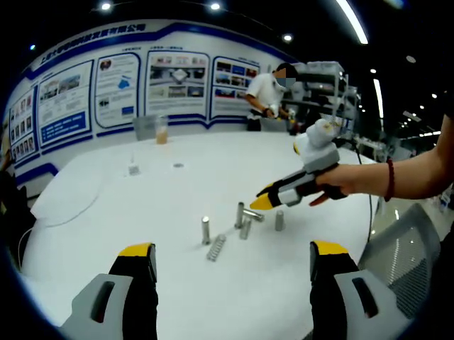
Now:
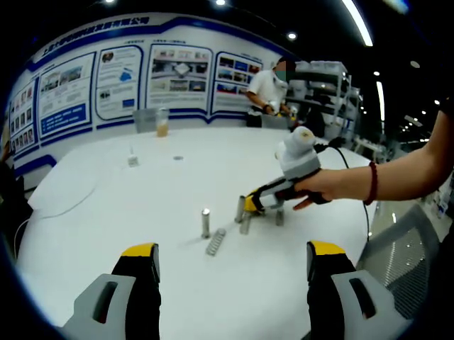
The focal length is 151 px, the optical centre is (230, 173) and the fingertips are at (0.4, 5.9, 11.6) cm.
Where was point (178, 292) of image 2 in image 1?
[179, 296]
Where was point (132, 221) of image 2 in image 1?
[133, 228]
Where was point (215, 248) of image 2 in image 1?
[216, 254]
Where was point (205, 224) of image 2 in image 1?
[205, 231]
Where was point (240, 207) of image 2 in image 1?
[239, 213]
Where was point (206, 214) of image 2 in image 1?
[206, 221]
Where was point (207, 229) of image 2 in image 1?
[207, 236]
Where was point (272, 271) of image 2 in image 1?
[273, 275]
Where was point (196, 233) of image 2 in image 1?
[197, 239]
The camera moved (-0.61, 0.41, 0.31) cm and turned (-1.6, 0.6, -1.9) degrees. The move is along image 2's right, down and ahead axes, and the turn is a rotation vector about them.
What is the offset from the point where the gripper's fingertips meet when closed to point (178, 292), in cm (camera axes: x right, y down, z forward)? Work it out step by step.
Same point in image 1: (179, 296)
Lens distortion: too large to triangulate
Estimated depth ≈ 14.4 cm
Right of the camera ≈ -6.9 cm
Down from the camera ≈ 15.7 cm
Offset = (right, down, depth) - fingertips = (-6.9, 15.7, 14.4) - (0.4, 5.9, 11.6) = (-7.3, 9.8, 2.8) cm
Between the fingers? no
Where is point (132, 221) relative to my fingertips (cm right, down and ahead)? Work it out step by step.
Same point in image 1: (133, 228)
Lens distortion: too large to triangulate
Estimated depth ≈ 24.1 cm
Right of the camera ≈ -19.4 cm
Down from the camera ≈ 9.5 cm
Offset = (right, down, depth) - fingertips = (-19.4, 9.5, 24.1) - (0.4, 5.9, 11.6) = (-19.8, 3.6, 12.5) cm
Between the fingers? no
